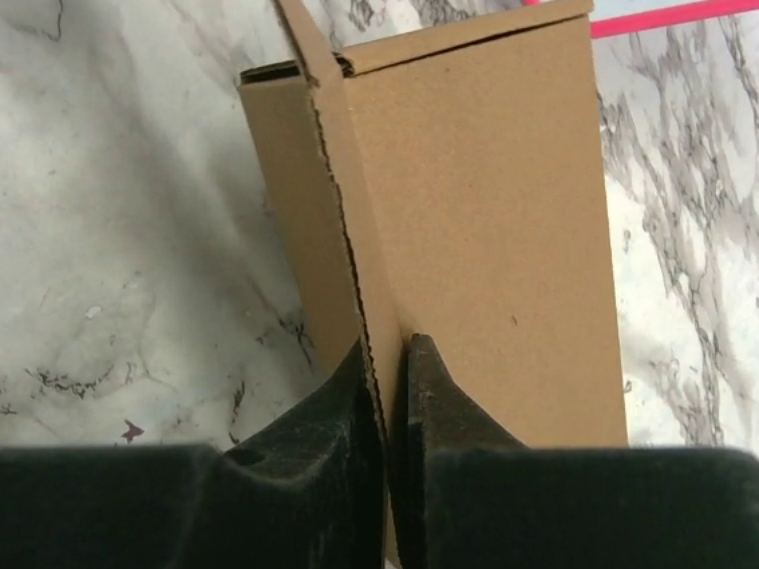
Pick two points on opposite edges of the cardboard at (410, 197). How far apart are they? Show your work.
Real size: about 10.3 cm
Opposite edges: (273, 209), (603, 182)
Size in the image = sqrt((603 - 273)^2 + (209 - 182)^2) = 331 px
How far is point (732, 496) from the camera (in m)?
0.03
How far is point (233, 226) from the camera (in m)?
0.19
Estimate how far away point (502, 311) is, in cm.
16.2
